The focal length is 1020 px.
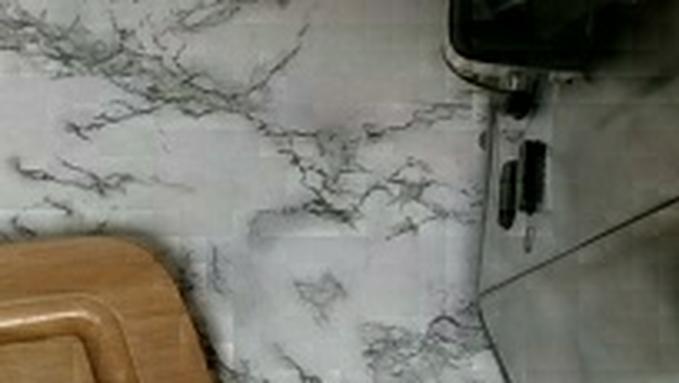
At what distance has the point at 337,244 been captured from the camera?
276 millimetres

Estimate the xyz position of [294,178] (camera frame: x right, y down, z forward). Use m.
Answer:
(-0.012, -0.004, 0.279)

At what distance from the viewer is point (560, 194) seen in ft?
0.662

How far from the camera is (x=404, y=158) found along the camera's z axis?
285 mm

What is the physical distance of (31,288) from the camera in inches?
9.64

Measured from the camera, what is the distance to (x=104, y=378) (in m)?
0.243

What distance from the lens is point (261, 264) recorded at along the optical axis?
10.71 inches

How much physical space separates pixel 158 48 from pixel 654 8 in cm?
15.2

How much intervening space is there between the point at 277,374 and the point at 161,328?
36mm

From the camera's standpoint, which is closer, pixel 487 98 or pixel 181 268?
pixel 181 268

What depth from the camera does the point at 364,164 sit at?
283 millimetres

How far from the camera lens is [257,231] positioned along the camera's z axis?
274 millimetres

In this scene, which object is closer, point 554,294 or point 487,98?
point 554,294

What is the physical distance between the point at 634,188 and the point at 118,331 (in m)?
0.131

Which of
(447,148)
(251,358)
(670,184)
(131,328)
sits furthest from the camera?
(447,148)

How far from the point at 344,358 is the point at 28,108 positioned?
0.350ft

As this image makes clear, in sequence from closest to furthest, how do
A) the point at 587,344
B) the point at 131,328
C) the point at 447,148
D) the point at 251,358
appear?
the point at 587,344 < the point at 131,328 < the point at 251,358 < the point at 447,148

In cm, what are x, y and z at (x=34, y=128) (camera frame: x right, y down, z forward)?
(-8.0, -1.7, 27.2)

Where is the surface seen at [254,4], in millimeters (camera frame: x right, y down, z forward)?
(-24, -52, 289)

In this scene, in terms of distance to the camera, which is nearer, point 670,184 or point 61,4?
point 670,184

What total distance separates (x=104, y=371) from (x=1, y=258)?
0.037 meters

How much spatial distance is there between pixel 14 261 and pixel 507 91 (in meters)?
0.123

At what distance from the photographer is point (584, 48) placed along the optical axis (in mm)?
198
